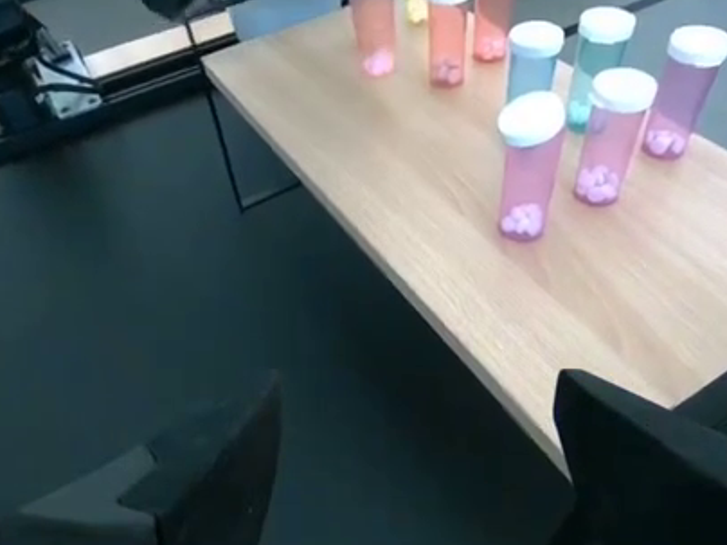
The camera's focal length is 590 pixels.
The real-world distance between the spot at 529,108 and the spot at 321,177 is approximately 13 cm.
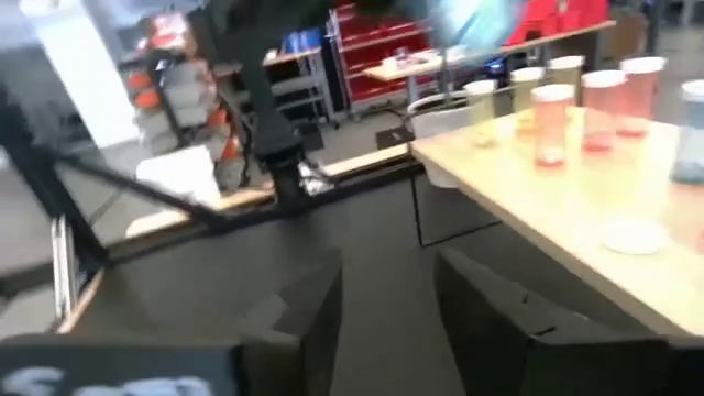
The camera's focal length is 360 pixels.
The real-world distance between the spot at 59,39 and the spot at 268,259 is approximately 477 cm.
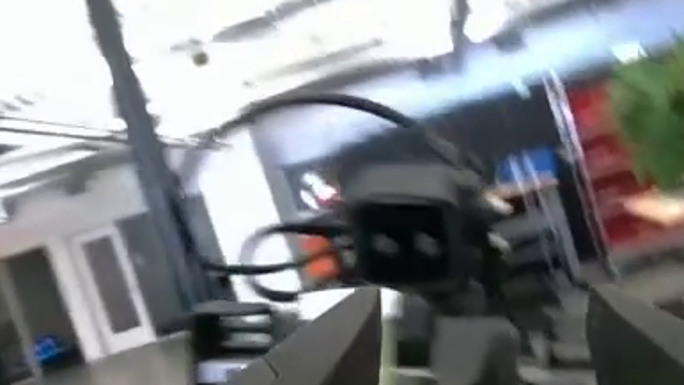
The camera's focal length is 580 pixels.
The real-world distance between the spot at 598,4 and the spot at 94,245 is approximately 461 cm.
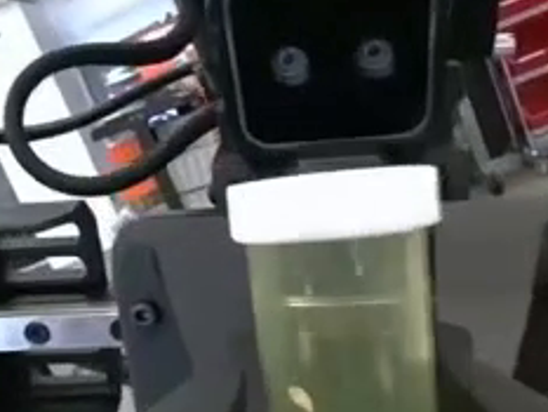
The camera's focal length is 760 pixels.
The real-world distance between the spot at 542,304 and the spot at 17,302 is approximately 12 cm.
